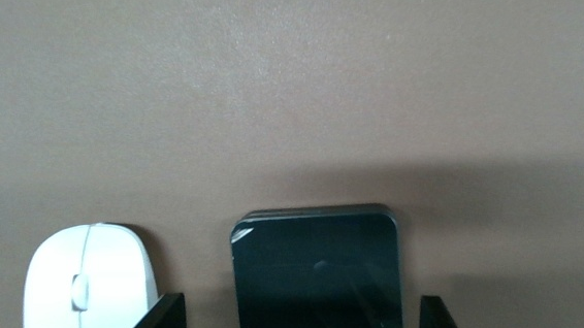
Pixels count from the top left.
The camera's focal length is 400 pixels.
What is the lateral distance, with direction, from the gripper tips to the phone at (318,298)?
Right by 0.5 cm
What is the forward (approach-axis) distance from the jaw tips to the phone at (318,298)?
0.7 cm
